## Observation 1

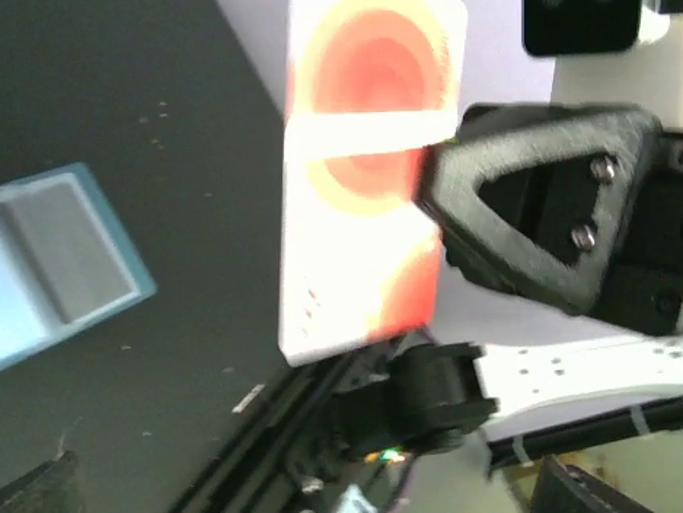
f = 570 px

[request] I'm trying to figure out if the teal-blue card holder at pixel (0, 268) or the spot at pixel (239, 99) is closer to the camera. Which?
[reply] teal-blue card holder at pixel (0, 268)
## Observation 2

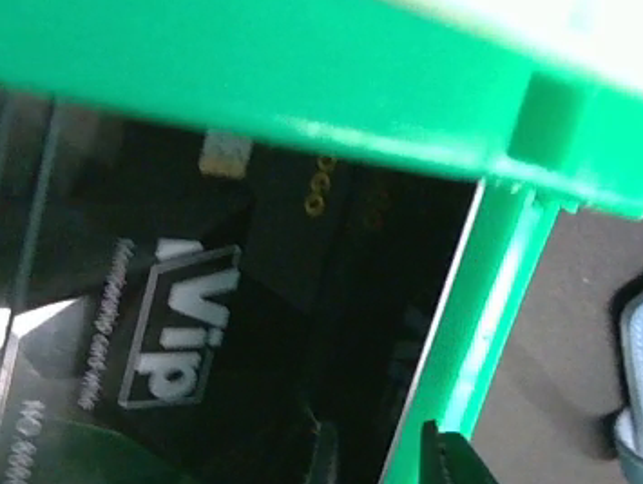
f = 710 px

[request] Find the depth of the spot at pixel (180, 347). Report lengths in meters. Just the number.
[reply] 0.125
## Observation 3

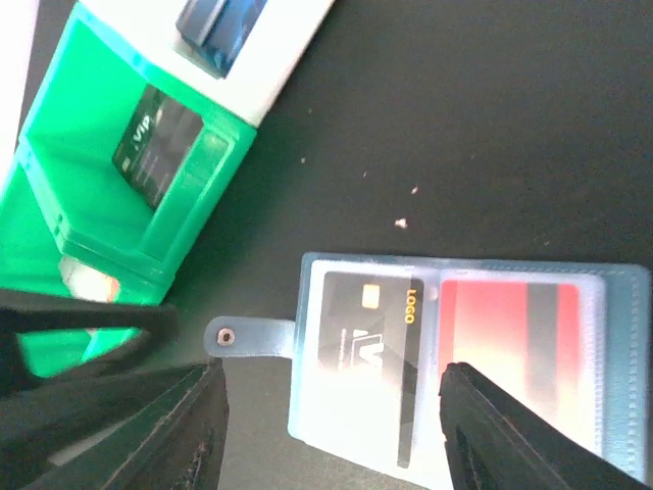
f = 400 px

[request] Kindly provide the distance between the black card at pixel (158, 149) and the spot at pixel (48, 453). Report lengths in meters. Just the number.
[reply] 0.261
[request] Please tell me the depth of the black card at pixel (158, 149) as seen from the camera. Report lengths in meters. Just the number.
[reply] 0.322
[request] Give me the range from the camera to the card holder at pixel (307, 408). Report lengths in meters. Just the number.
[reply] 0.210
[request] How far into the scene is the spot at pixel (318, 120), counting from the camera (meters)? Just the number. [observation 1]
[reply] 0.128
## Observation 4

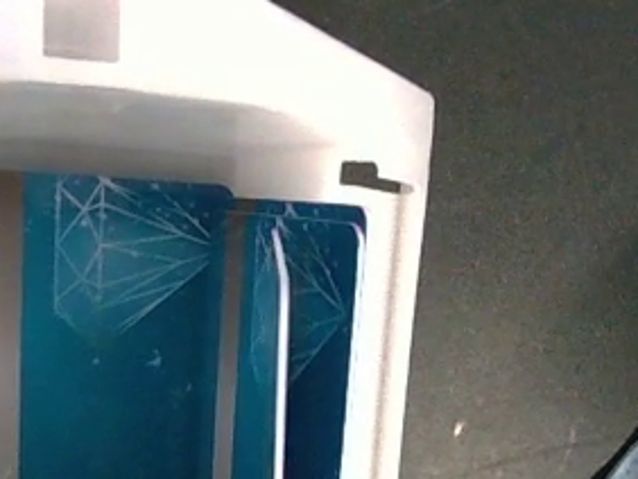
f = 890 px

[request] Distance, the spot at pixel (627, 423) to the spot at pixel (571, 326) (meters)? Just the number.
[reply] 0.027
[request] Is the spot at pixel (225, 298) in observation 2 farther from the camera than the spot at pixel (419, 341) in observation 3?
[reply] No
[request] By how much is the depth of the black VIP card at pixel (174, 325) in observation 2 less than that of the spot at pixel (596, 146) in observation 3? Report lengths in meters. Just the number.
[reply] 0.038
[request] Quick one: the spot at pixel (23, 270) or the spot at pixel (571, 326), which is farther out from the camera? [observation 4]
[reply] spot at pixel (571, 326)
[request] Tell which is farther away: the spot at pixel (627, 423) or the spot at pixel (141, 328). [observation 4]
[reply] spot at pixel (627, 423)
